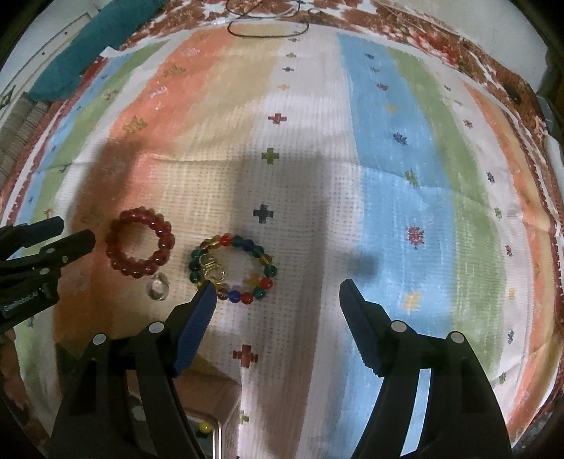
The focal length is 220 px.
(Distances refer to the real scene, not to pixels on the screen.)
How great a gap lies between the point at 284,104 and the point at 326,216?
5.71 inches

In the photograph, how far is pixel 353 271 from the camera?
16.1 centimetres

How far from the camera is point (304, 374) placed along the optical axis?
0.447ft

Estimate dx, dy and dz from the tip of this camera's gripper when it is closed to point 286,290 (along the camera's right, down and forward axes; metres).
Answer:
(0.003, 0.008, 0.029)

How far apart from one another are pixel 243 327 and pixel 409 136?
0.266 metres

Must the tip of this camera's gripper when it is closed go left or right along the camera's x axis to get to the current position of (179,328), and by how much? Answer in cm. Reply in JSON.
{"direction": "left", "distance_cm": 4.2}

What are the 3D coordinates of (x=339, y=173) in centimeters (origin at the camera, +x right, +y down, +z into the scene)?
(5.2, -5.2, 18.5)

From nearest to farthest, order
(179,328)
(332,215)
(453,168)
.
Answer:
(179,328)
(332,215)
(453,168)

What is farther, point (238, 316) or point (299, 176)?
point (299, 176)

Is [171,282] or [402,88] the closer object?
[171,282]

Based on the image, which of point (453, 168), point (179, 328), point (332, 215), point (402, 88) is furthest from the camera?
point (402, 88)

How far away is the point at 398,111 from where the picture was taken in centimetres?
22.4

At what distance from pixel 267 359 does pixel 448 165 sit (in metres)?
0.284

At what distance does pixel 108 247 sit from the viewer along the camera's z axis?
16.2 cm

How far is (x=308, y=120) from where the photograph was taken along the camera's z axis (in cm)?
21.0

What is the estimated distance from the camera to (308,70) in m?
0.245

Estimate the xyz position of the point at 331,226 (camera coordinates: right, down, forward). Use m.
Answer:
(0.041, -0.004, 0.171)

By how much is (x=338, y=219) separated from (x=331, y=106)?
144 mm

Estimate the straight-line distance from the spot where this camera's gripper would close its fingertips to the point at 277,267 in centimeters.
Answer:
3.6

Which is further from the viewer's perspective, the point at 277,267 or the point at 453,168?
the point at 453,168

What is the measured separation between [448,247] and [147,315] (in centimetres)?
28.4

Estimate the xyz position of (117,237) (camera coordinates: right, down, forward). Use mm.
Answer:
(-159, 6, 167)

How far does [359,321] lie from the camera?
0.286 ft

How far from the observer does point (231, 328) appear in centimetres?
15.0

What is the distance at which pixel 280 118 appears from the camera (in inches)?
8.30

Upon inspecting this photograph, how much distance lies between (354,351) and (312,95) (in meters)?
0.271

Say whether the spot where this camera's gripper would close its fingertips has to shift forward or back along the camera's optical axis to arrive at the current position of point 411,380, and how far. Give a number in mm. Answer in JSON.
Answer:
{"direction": "back", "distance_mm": 84}
